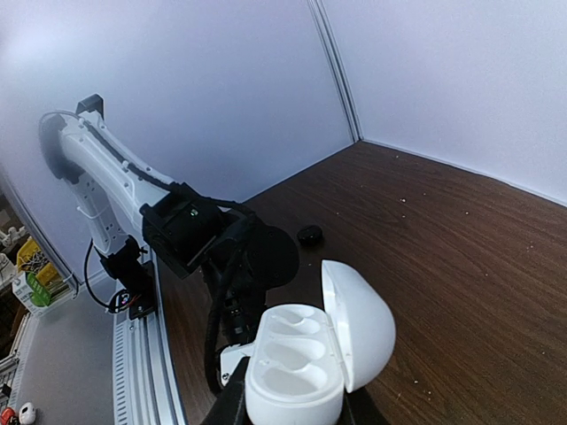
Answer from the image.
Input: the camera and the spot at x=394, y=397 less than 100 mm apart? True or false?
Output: false
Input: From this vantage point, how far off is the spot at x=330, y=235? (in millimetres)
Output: 576 mm
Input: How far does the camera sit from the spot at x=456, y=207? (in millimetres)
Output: 508 mm
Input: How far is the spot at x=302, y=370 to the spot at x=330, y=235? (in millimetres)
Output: 513 mm
